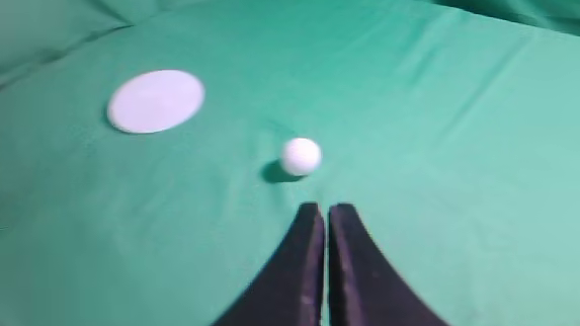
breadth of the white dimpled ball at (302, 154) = 0.043 m
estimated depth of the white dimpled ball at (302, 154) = 0.519 m
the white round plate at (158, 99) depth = 0.677 m
